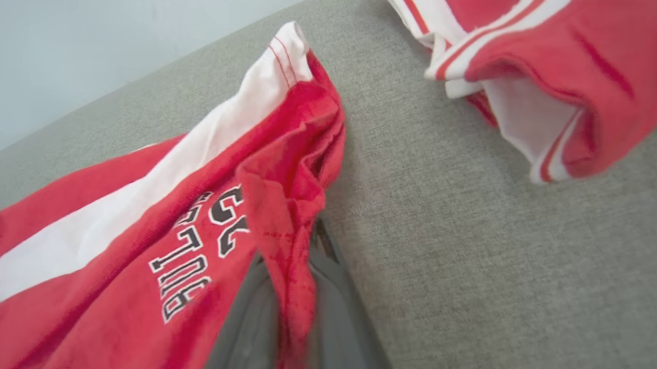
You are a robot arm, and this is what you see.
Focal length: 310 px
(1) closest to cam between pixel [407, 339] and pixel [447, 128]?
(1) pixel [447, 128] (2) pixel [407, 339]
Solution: (2)
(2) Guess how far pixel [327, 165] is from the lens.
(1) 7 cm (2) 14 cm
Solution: (2)
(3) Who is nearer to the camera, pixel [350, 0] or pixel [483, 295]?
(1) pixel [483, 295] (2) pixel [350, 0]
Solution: (1)
